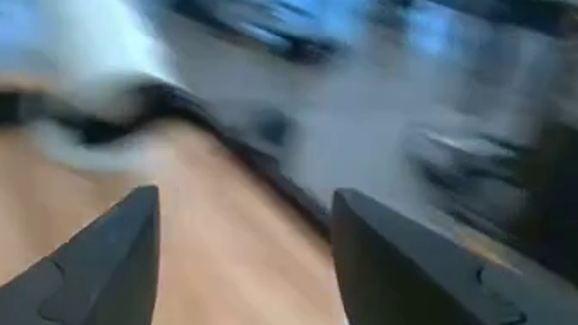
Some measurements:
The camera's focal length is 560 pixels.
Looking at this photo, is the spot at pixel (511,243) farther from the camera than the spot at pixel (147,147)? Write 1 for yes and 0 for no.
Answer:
1
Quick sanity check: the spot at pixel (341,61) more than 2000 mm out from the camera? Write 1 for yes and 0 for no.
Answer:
1
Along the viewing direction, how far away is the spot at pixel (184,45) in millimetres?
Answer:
Roughly 4326 mm.
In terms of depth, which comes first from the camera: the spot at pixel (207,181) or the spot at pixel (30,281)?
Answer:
The spot at pixel (30,281).
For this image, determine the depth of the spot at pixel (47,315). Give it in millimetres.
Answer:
Roughly 59 mm.
